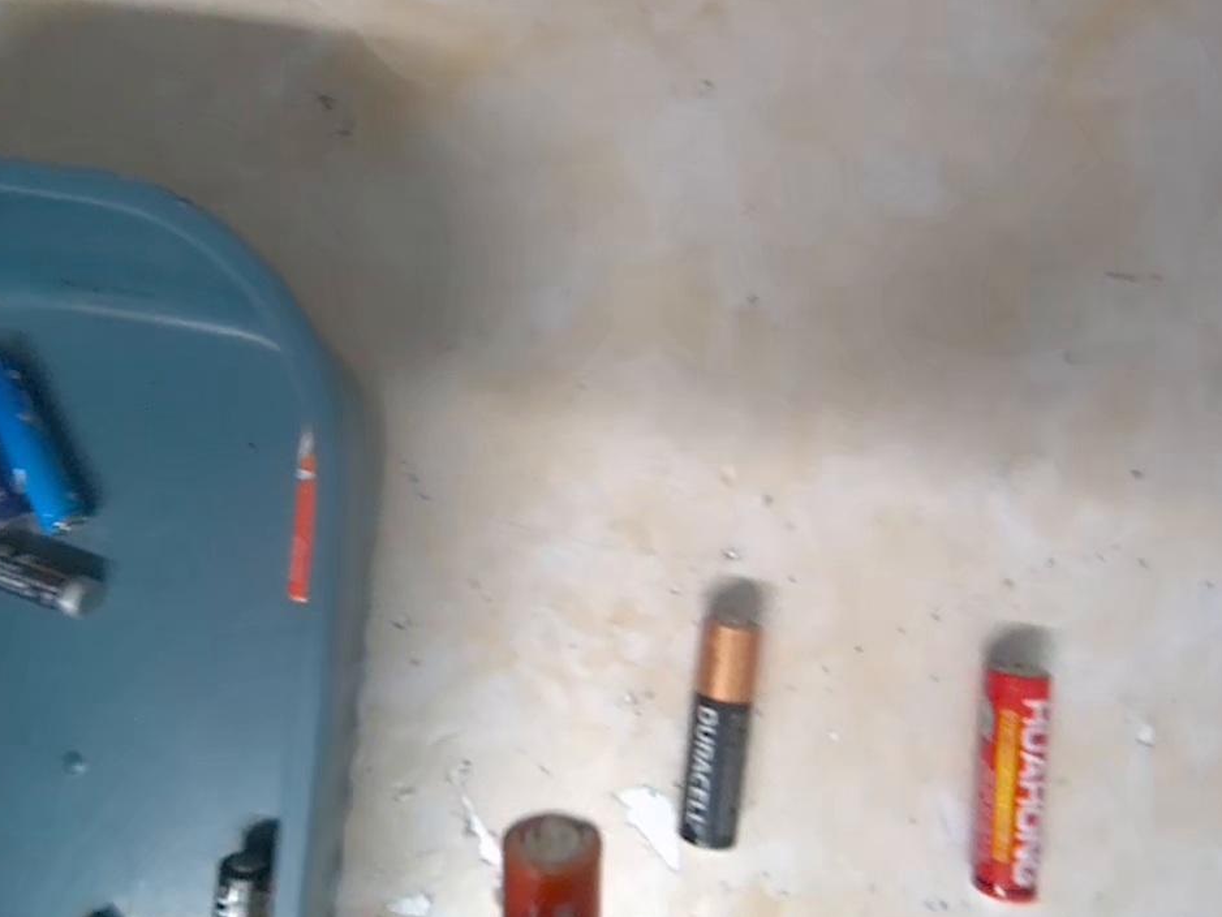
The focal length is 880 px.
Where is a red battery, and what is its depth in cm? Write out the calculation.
Location: (1014, 724)
Edges: (1002, 898), (1017, 663)
Apparent span = sqrt((1017 - 1002)^2 + (898 - 663)^2) = 235 px
Actual span: about 4.8 cm
Distance = focal length * actual span / apparent span = 880 * 4.8 / 235 = 18.0 cm
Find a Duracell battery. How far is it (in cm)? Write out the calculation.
Location: (727, 653)
Edges: (704, 846), (732, 619)
Apparent span = sqrt((732 - 704)^2 + (846 - 619)^2) = 229 px
Actual span: about 4.8 cm
Distance = focal length * actual span / apparent span = 880 * 4.8 / 229 = 18.4 cm
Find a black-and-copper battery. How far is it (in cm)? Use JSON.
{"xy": [241, 903], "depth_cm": 20.7}
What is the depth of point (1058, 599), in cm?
20.0
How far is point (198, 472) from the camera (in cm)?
21.5
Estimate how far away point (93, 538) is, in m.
0.218
